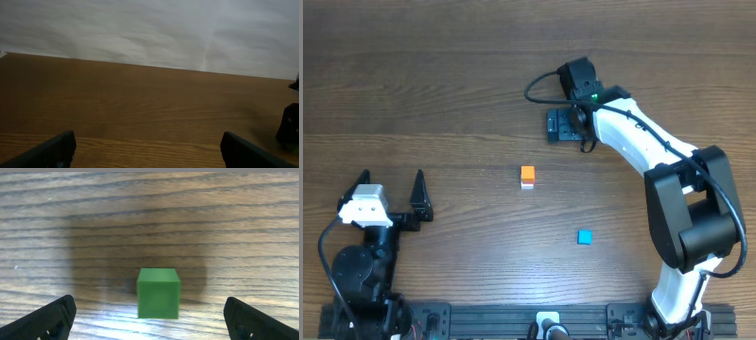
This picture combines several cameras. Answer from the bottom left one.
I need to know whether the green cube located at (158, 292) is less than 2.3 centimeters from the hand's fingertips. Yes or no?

Yes

